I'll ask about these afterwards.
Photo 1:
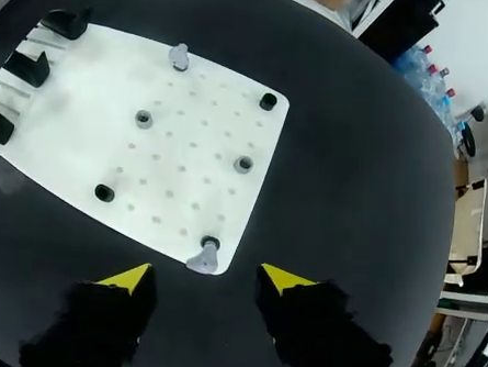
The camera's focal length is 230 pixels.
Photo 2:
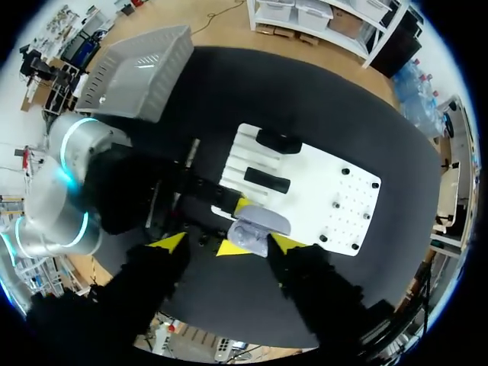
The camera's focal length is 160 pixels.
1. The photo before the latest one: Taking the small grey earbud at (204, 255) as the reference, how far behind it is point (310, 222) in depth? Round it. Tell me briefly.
Just about 7 cm.
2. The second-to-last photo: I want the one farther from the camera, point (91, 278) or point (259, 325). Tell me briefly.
It's point (259, 325).
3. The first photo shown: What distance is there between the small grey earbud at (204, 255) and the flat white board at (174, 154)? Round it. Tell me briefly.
roughly 8 cm
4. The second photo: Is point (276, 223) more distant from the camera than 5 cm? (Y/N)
Y
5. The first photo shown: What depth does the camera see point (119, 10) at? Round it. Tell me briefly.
17 cm from the camera.
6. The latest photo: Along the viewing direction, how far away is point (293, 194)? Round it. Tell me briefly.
24 cm or so.
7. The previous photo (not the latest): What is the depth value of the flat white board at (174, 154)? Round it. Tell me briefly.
Maybe 16 cm.
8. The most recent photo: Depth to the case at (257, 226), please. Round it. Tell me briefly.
13 cm.
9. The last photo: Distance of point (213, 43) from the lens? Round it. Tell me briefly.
Looks like 111 cm.
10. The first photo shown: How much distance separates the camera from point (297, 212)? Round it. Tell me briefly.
Depth: 19 cm.
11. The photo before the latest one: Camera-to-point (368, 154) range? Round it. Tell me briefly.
Depth: 22 cm.
